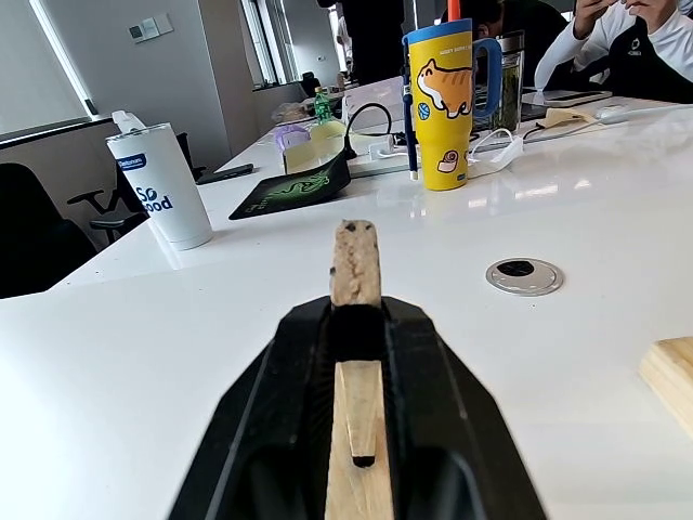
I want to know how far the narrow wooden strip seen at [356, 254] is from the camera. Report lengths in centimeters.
9.2

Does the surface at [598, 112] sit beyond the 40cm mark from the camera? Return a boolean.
True

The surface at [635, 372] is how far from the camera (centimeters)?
18.8

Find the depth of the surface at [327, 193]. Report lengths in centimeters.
59.7

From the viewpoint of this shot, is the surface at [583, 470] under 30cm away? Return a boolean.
True

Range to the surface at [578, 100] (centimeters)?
89.1

